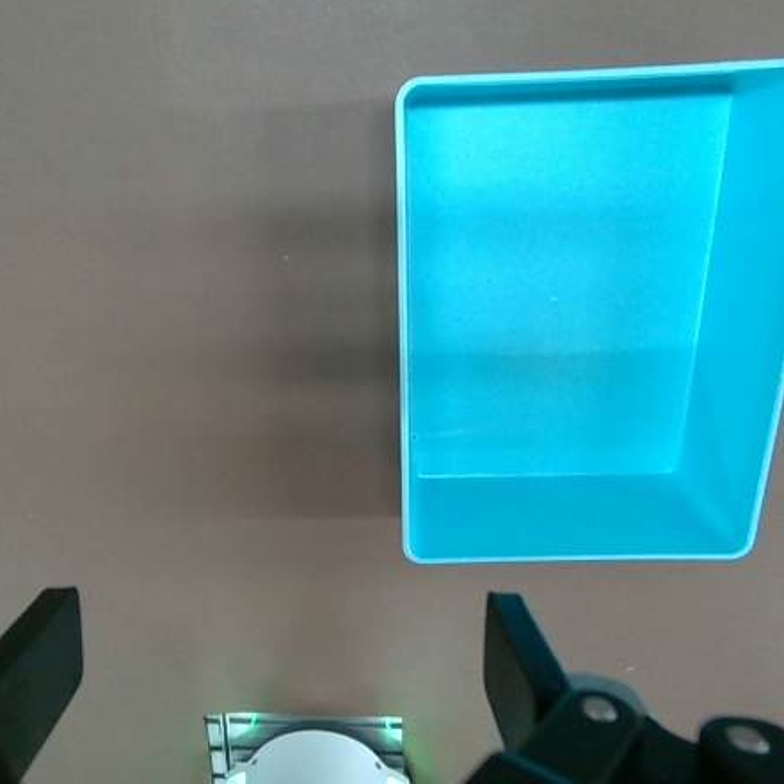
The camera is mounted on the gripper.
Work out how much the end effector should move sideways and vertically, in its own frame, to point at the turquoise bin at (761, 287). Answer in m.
Right: 0.289 metres, up: 0.074 metres.

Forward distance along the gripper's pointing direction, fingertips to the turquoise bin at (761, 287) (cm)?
Roughly 28.4 centimetres.

